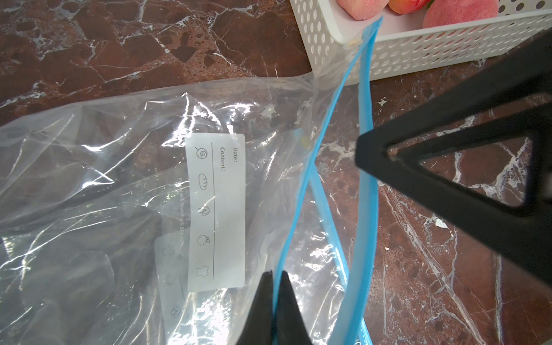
If you cut the photo in half but wanted to keep the part of the white perforated basket at x=411, y=49, which half would you throw away, left or right?
left
Which of the gripper's sides, right or left, faces away from the white printed label at x=225, y=240 from the wrist camera's view?
right
Working right-to-left across the frame, which of the white printed label at x=225, y=240 and the peach at x=447, y=12 gets handled last, the white printed label at x=225, y=240 or the peach at x=447, y=12?
the white printed label
